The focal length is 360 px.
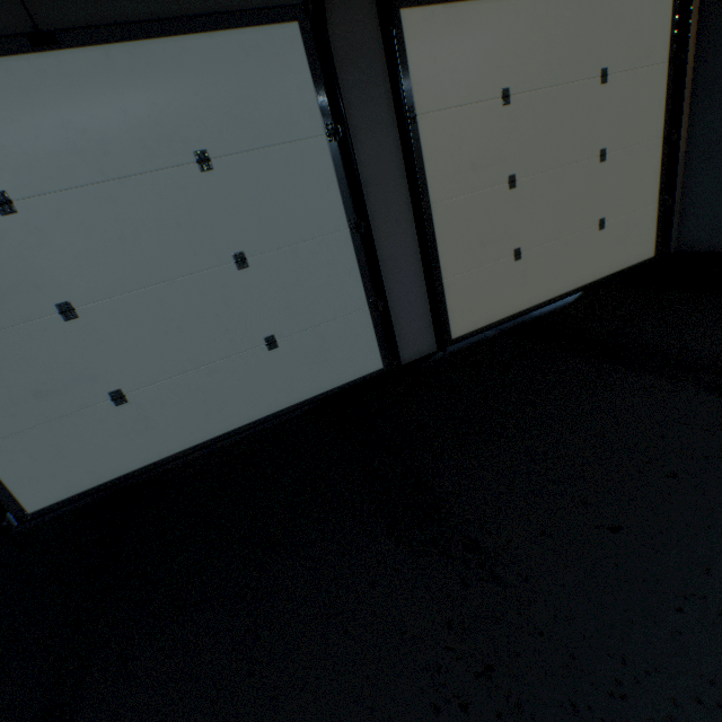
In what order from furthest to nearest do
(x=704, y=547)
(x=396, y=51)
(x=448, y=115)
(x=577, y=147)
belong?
1. (x=577, y=147)
2. (x=448, y=115)
3. (x=396, y=51)
4. (x=704, y=547)

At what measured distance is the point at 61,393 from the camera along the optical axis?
6.34 ft

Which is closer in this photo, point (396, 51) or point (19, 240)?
point (19, 240)

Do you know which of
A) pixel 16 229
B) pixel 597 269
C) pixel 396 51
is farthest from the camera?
pixel 597 269

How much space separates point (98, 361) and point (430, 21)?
2.68 meters

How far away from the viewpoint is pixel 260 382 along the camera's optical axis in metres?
2.32

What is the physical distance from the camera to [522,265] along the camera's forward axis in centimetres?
284

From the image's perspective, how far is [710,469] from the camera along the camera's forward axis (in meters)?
1.30

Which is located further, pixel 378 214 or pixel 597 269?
pixel 597 269

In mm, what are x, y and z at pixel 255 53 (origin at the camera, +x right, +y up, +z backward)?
(-533, 1553, -1824)

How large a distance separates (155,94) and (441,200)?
1.69 m

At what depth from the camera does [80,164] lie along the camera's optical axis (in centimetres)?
170

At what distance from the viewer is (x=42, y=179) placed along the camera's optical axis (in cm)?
166

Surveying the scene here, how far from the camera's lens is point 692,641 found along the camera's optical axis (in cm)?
89

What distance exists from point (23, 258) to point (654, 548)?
110 inches

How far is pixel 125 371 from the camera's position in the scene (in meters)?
2.02

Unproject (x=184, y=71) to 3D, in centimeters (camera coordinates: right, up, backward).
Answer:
(-85, 140, -174)

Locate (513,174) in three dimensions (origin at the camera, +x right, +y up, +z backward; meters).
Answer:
(1.09, 1.33, -2.58)

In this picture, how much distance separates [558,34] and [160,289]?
119 inches

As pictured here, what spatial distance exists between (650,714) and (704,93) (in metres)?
4.22

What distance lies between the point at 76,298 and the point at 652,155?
4293mm

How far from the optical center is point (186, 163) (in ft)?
6.06
